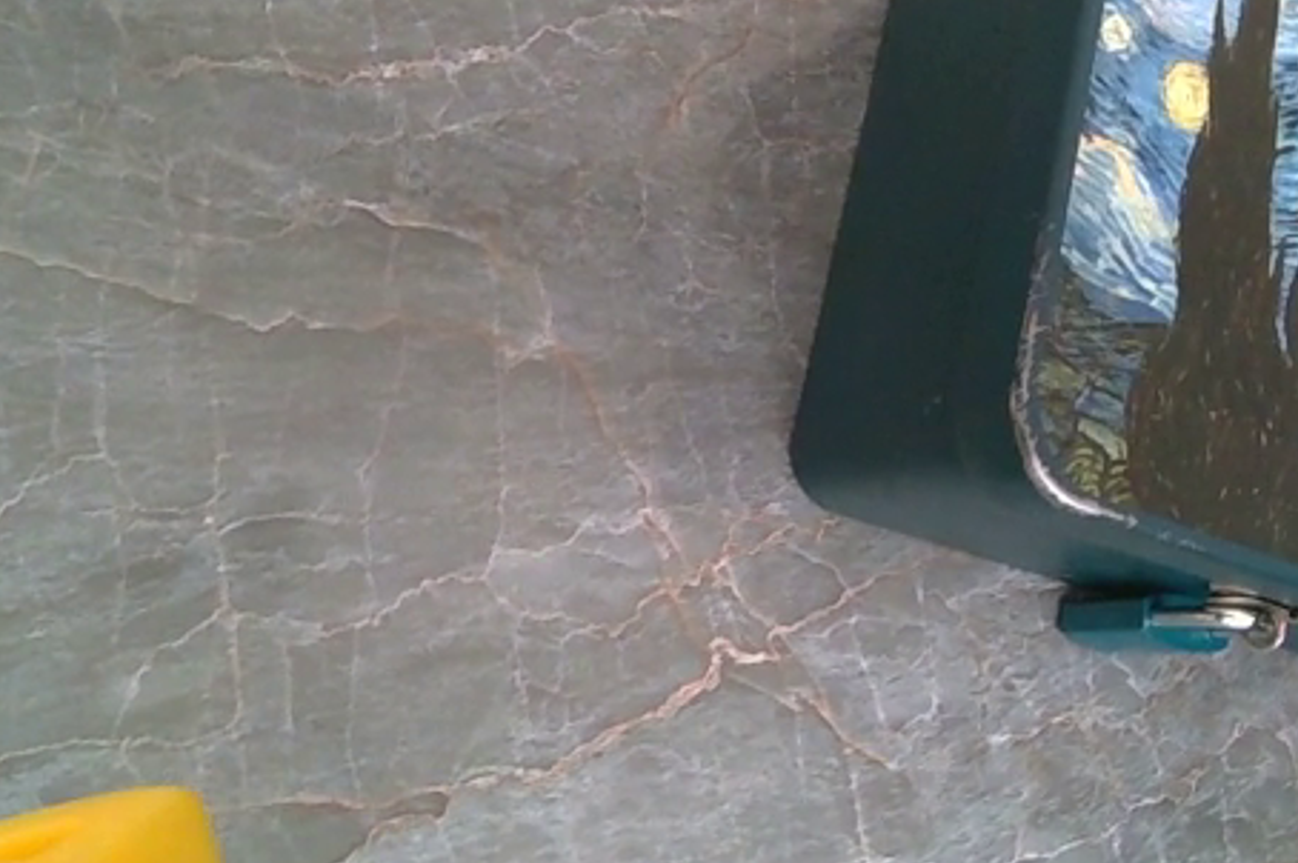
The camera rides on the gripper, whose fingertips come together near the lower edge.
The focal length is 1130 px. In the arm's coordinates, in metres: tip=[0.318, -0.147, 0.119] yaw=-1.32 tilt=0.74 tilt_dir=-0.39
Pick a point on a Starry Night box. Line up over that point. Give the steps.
Starry Night box: pixel (1253, 312)
Where the gripper would land: (475, 704)
Offset right in the image ~ 0.101 m
Offset up in the image ~ 0.061 m
Image right, in the arm's axes = (cos(yaw), sin(yaw)) = (cos(-1.32), sin(-1.32)) = (0.248, -0.969)
Image up, in the arm's axes = (-sin(yaw), cos(yaw)) = (0.969, 0.248)
Move = offset right * image right + offset up * image up = 0.101 * (0.248, -0.969) + 0.061 * (0.969, 0.248) = (0.084, -0.083) m
Goal = tip + move = (0.318, -0.147) + (0.084, -0.083) = (0.402, -0.230) m
Length of the move = sqrt(0.084**2 + (-0.083)**2) = 0.118 m
Already lined up (within 0.02 m)? 0.118 >= 0.02, so no
